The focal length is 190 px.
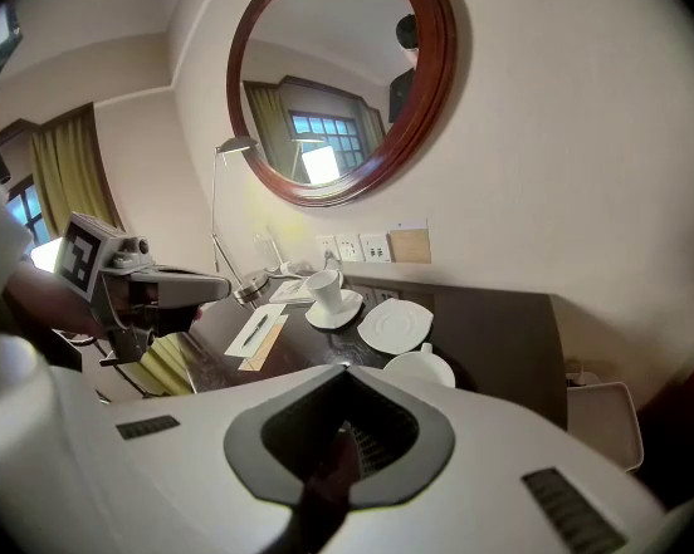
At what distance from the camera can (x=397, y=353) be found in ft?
1.044

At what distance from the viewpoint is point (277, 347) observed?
0.437 metres

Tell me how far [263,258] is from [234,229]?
42.0 cm

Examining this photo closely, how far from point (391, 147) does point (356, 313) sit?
385mm

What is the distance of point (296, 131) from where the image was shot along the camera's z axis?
1.481ft

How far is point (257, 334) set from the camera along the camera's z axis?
49.5 centimetres

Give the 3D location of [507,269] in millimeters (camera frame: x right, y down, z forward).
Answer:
(356, -13, 348)

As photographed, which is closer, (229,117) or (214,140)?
(229,117)

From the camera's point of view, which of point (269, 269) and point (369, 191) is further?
point (269, 269)

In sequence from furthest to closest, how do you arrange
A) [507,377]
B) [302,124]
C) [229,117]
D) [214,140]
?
1. [214,140]
2. [229,117]
3. [302,124]
4. [507,377]

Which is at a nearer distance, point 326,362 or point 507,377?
point 507,377

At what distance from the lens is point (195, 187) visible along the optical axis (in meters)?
1.025

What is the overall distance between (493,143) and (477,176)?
0.227ft

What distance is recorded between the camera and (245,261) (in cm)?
121.1

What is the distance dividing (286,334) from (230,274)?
3.682 feet

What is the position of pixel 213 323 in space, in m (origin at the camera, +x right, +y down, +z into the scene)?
(-0.500, 0.179, 0.615)

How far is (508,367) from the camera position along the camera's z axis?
232 millimetres

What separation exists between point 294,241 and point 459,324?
64.6 cm

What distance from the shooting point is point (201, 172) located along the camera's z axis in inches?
37.90

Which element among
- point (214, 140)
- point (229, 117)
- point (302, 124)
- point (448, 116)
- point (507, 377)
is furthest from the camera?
point (214, 140)

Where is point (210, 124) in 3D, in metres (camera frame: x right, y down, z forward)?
(-0.697, -0.768, 0.669)

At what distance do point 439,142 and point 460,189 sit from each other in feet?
0.336

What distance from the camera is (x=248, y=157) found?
60.8 cm
